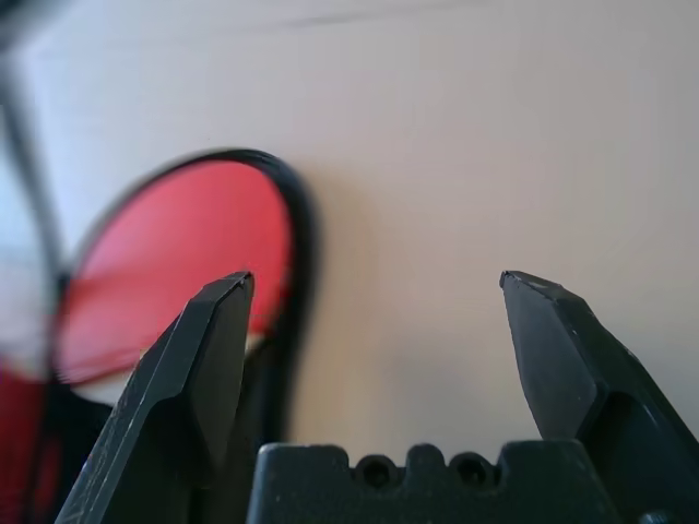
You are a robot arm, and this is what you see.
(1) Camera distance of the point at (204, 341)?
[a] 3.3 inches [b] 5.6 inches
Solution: a
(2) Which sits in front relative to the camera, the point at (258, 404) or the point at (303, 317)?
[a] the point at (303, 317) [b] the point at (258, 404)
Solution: b
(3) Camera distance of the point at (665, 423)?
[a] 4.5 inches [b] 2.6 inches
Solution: b
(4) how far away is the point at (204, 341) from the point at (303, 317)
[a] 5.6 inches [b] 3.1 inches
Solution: a
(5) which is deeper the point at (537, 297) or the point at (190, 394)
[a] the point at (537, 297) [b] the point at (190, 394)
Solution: a
